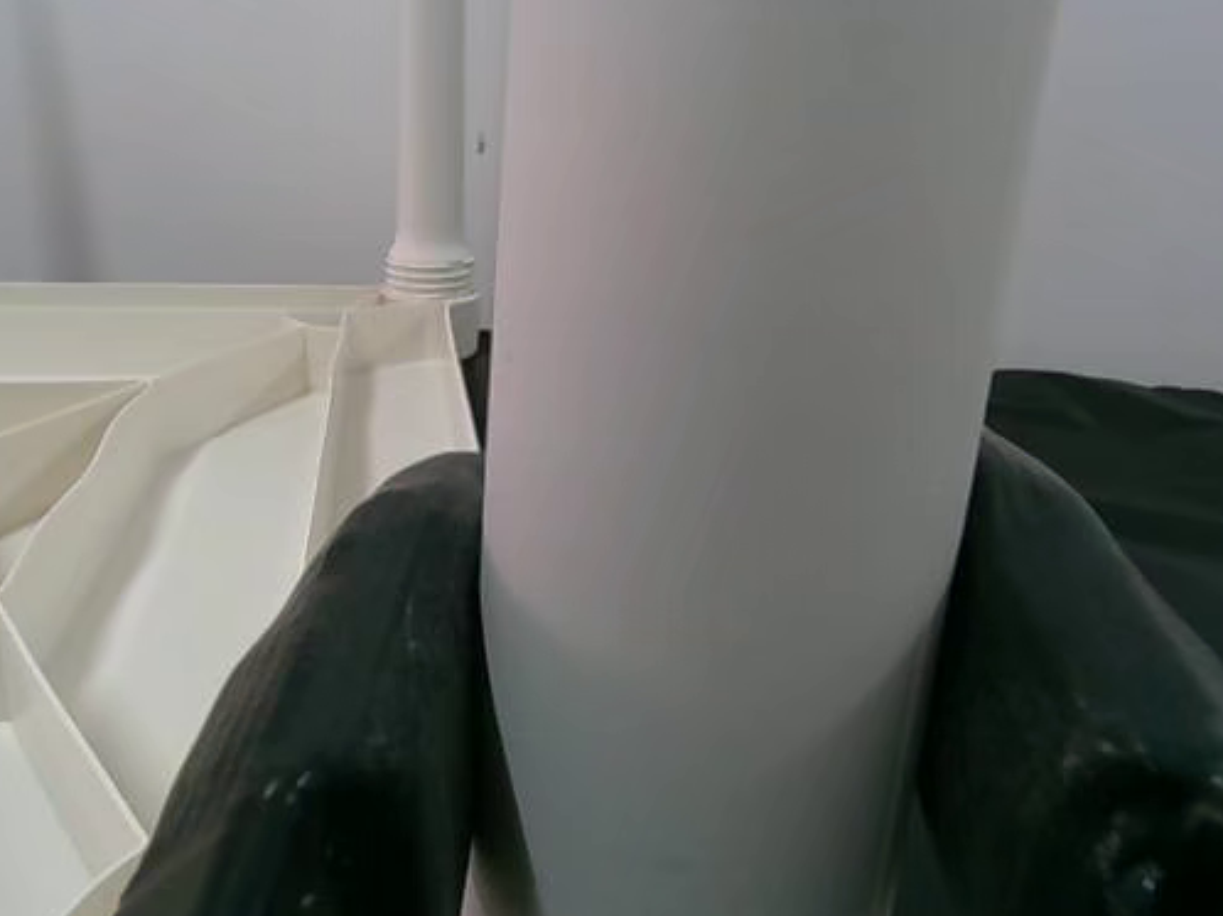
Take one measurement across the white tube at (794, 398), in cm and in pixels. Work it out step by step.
Physical size ~ 3.1 cm
Endpoints: (494, 381), (980, 409)
Size in pixels = sqrt((980 - 494)**2 + (409 - 381)**2) = 487 px
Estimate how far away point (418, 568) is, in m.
0.067
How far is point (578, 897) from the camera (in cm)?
6.9
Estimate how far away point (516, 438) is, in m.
0.064
